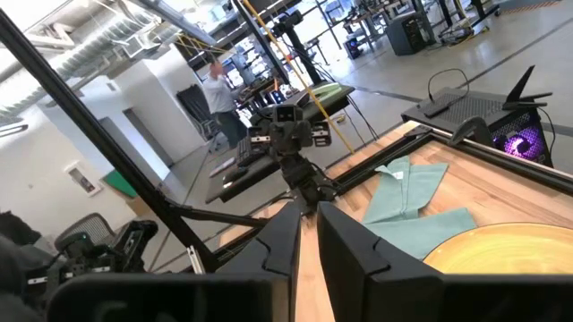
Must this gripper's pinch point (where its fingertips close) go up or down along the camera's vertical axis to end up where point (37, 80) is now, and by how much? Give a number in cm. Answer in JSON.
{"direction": "up", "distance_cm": 20.5}

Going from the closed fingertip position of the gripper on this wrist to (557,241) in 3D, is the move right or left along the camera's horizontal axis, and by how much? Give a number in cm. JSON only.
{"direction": "right", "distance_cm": 36.9}

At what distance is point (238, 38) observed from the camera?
5.05m

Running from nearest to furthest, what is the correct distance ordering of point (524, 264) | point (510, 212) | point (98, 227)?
point (524, 264)
point (510, 212)
point (98, 227)

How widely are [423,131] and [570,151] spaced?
1358 mm

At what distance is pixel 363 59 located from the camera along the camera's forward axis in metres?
5.42

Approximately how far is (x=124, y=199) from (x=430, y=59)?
538.5 cm

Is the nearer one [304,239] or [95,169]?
[304,239]

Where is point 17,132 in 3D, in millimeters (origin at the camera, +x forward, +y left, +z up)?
(4471, 4136, 472)

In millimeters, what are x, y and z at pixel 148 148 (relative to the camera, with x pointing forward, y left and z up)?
(5611, 2627, 276)

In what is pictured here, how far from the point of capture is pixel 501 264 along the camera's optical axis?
0.42 meters

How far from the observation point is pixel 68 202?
4.80 meters

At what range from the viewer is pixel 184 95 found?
5523 mm

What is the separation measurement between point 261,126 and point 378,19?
17.945ft

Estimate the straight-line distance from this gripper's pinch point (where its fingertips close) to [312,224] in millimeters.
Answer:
700

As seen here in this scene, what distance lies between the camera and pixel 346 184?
2.715ft

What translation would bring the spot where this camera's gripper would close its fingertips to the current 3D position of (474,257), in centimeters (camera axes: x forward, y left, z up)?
(34.5, -29.1, -13.0)

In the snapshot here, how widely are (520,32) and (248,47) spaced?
3677 millimetres

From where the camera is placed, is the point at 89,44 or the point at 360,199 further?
the point at 89,44

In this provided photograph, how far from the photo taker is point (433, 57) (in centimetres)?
387.2

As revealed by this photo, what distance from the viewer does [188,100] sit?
5539 millimetres

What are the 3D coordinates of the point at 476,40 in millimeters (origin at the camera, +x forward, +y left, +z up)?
(3559, -2388, 1517)

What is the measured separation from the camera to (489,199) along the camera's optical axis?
0.54 metres

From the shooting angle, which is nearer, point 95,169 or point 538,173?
point 538,173

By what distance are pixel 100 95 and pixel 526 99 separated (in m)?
6.01

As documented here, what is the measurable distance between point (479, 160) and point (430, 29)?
14.767 ft

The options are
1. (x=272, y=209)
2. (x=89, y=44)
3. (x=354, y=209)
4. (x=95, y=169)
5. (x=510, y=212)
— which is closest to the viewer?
(x=510, y=212)
